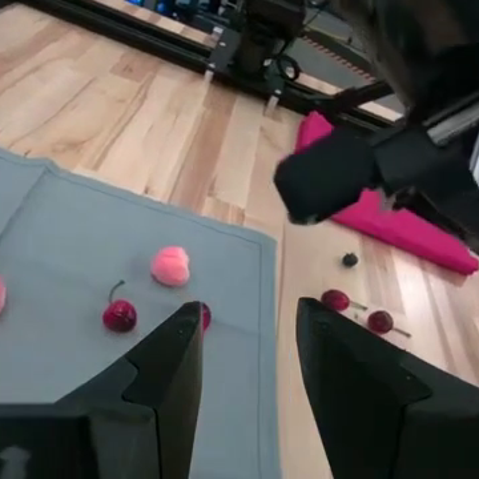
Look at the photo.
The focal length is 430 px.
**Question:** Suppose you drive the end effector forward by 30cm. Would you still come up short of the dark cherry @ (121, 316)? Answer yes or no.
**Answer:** no

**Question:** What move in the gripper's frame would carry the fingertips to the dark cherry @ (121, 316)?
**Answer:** left: 7.1cm, down: 9.4cm, forward: 16.8cm

